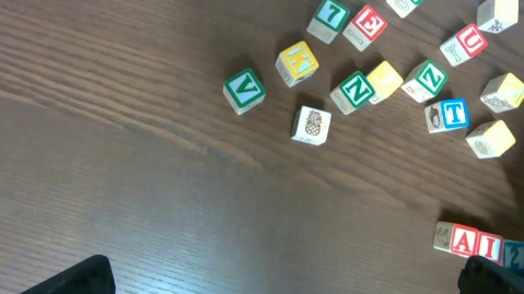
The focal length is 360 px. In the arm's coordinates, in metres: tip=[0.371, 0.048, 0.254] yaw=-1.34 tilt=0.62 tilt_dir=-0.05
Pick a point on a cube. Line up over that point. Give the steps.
Cube: at (243, 89)
Spot straight below the gripper: (229, 220)
Error right in the image ≈ 0.007 m
Error up in the image ≈ 0.124 m
Image right, in the arm's axes = (cos(yaw), sin(yaw)) = (cos(-1.34), sin(-1.34)) = (0.229, -0.973)
Image up, in the arm's axes = (-sin(yaw), cos(yaw)) = (0.973, 0.229)
Move = error right * image right + error up * image up = 0.007 * (0.229, -0.973) + 0.124 * (0.973, 0.229) = (0.122, 0.022) m
Target = tip + move = (0.371, 0.048) + (0.122, 0.022) = (0.493, 0.070) m
Length of the move = sqrt(0.122^2 + 0.022^2) = 0.124 m
Already lined up (within 0.02 m)? 0.124 >= 0.02, so no
